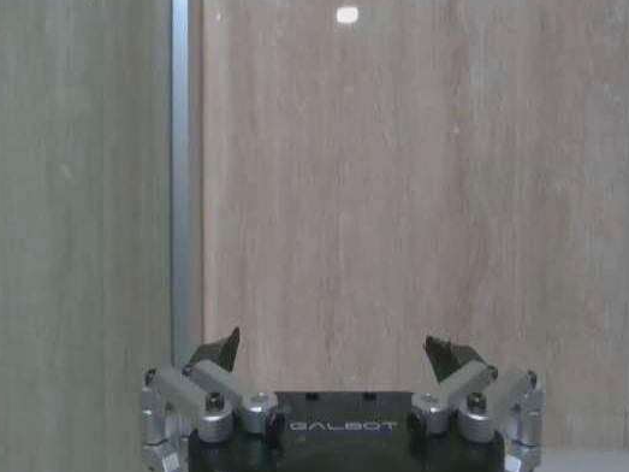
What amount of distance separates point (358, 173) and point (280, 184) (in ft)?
0.334

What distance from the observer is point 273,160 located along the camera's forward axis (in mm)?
507

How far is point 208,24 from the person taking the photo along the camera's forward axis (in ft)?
1.721

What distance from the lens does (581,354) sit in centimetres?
45.4

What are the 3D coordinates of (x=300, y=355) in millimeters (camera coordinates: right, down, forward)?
(-19, 113, 486)

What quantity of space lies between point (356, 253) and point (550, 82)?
11.65 inches

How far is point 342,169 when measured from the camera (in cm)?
50.0

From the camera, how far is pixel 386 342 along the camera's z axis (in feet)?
1.570

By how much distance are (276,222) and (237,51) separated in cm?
18.3

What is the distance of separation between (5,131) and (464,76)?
632 millimetres

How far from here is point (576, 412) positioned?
0.449 meters

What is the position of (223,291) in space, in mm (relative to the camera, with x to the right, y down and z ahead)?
(-119, 55, 499)

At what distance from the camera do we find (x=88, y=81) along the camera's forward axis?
1.716 ft

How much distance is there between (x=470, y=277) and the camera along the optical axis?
476 millimetres

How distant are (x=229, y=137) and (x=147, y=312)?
19.4 cm

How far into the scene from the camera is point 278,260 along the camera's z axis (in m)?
0.497

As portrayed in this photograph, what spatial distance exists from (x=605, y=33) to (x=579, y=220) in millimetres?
184

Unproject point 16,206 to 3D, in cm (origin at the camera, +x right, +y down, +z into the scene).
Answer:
(-41.5, -3.1, 53.5)
